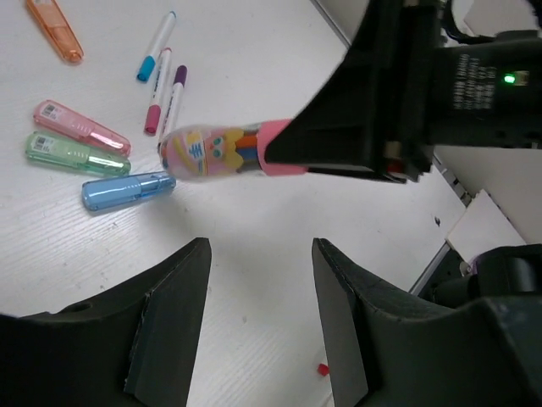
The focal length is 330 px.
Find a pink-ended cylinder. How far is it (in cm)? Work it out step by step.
Position in the image: (57, 118)
Endpoints: (77, 140), (88, 118)
Size in the image = √((88 - 77)² + (140 - 118)²) = 25 px
Real size ≈ 2.4 cm
Depth = focal length · real size / size in the image = 330 · 2.4 / 25 = 31.7 cm
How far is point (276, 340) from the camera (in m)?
0.33
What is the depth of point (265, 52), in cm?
49.5
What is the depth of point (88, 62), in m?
0.35
